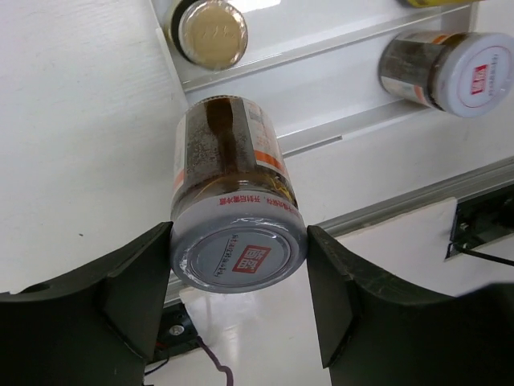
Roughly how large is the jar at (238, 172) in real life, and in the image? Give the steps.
Physical size ≈ 10.7 cm
Endpoints: (238, 97), (238, 292)
Size in pixels = 292 - 97 = 195 px
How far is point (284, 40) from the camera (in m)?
0.284
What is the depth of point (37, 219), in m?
0.315
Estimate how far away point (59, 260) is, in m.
0.345
